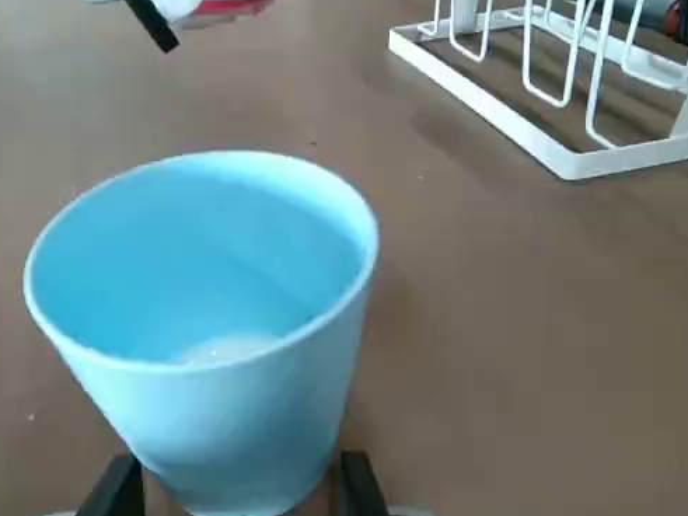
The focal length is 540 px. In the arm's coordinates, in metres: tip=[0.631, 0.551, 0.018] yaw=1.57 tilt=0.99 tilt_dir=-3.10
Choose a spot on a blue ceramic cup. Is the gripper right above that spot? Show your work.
Blue ceramic cup: pixel (230, 418)
Where the gripper would land: (247, 490)
Error right in the image ≈ 0.004 m
Error up in the image ≈ -0.023 m (as if seen from straight overhead; perspective puts the point's pixel above the landing spot)
Image right, in the arm's axes = (cos(yaw), sin(yaw)) = (cos(1.57), sin(1.57)) = (0.001, 1.000)
Image up, in the arm's axes = (-sin(yaw), cos(yaw)) = (-1.000, 0.001)
Move = error right × image right + error up × image up = 0.004 × (0.001, 1.000) + (-0.023) × (-1.000, 0.001) = (0.023, 0.004) m
Goal = tip + move = (0.631, 0.551) + (0.023, 0.004) = (0.654, 0.555) m
Length of the move = √(0.023² + 0.004²) = 0.023 m
Lined up (within 0.02 m)? 0.023 ≥ 0.02, so no
